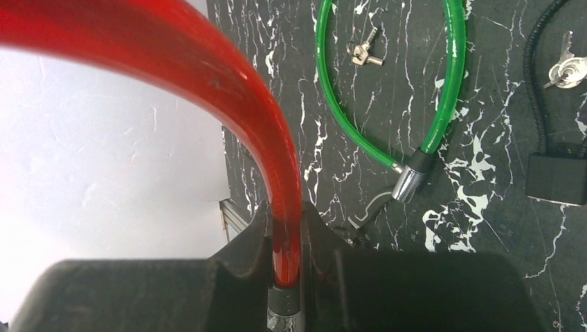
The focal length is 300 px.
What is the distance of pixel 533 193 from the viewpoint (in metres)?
0.213

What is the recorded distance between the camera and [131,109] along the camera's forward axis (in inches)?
26.91

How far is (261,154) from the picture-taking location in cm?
9.3

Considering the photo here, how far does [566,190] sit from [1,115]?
82.8cm

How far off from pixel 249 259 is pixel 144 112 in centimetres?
72.6

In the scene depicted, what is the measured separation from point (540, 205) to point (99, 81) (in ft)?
2.489

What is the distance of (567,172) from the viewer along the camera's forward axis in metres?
0.195

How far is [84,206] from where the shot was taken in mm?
685

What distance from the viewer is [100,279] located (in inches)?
1.26

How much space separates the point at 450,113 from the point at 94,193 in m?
0.745

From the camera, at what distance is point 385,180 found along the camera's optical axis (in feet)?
1.149

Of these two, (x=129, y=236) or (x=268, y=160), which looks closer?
(x=268, y=160)

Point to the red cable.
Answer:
(262, 117)

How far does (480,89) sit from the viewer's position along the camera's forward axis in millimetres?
244

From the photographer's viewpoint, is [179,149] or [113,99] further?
[179,149]

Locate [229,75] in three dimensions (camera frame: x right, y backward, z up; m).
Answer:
(-0.016, -0.075, 0.023)

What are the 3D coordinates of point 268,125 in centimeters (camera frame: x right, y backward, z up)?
(-0.7, -8.7, 1.3)

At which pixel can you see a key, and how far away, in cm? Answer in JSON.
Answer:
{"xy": [567, 68], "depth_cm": 19.5}

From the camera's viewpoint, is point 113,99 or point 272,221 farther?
point 113,99

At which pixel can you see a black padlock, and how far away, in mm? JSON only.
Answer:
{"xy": [556, 178], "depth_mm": 201}
